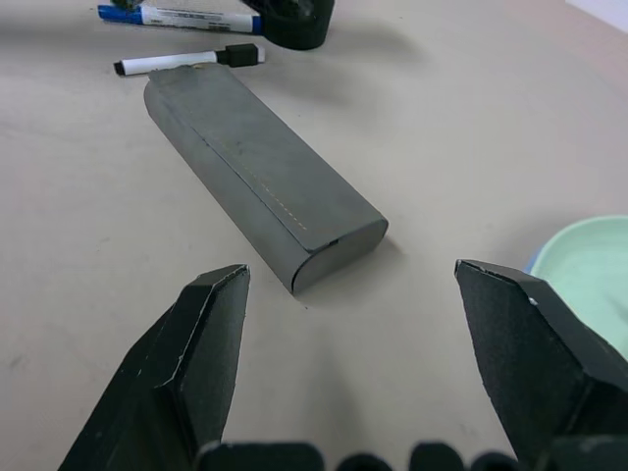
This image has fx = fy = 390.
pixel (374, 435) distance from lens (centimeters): 13.6
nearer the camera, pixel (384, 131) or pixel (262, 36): pixel (384, 131)
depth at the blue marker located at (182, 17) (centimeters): 28.6
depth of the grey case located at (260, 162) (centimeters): 17.4
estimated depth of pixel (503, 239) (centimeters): 21.3
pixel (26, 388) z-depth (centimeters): 12.6
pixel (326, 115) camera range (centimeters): 25.4
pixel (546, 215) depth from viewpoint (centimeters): 23.3
